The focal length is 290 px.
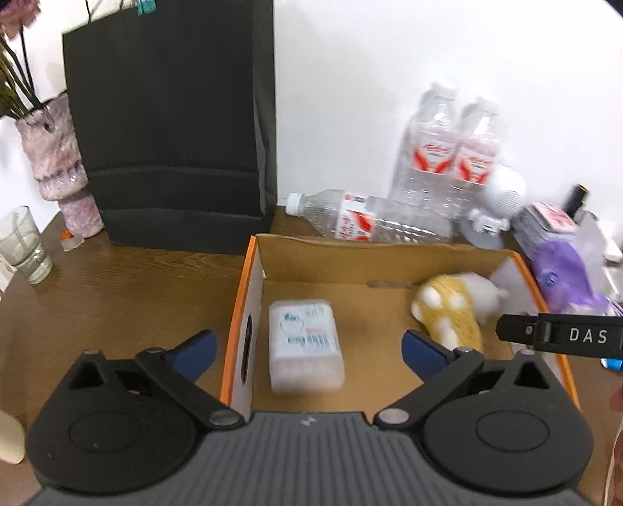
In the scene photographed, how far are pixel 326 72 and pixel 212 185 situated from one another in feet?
0.657

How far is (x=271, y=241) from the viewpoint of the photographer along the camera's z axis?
11.91 inches

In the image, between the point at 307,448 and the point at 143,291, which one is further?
the point at 143,291

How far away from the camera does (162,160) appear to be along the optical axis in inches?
11.21

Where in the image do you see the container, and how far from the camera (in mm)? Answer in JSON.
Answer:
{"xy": [389, 249], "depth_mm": 309}

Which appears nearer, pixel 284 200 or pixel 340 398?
pixel 340 398

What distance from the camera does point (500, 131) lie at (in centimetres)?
33.6

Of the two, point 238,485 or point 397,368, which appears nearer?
point 238,485

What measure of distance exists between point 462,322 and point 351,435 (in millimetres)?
250

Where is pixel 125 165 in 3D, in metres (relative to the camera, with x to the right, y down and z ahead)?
(-0.225, -0.116, 0.288)

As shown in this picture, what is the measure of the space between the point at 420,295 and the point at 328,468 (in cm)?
27.3

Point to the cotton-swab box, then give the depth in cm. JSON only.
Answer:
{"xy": [306, 343], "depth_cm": 24.9}

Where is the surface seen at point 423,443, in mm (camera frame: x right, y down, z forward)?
(24, 38, 49)

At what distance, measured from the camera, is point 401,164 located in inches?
14.99

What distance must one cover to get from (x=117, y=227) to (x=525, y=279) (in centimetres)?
55.2

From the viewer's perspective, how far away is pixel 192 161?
0.933ft

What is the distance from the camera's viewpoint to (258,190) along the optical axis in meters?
0.306

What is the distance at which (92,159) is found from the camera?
0.278 meters

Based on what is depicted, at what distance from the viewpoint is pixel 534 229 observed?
1.255 ft
